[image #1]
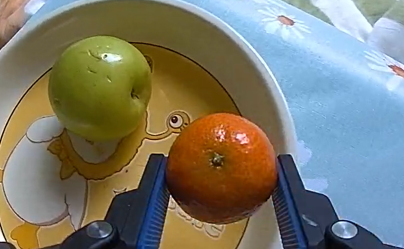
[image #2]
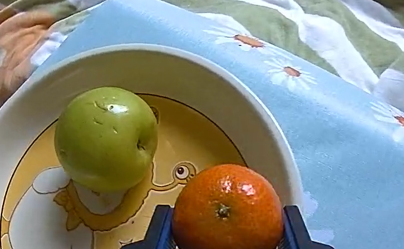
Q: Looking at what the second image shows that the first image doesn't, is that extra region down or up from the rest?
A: Up.
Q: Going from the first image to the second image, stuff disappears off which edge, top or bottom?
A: Bottom.
